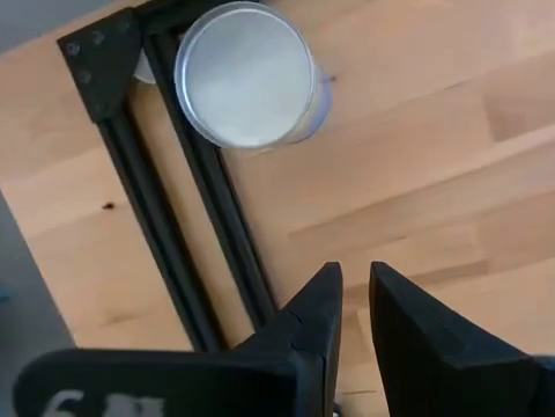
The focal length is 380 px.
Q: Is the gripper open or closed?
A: Slightly open
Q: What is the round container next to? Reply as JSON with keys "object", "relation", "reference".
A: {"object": "round container", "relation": "next to", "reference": "black bars"}
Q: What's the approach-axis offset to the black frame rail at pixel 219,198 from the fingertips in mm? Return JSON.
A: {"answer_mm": 167}
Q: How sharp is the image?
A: The image is somewhat soft and slightly blurry.
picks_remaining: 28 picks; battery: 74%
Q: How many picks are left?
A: There are 28 picks left.
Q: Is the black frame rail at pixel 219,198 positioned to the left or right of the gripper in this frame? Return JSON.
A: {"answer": "left"}
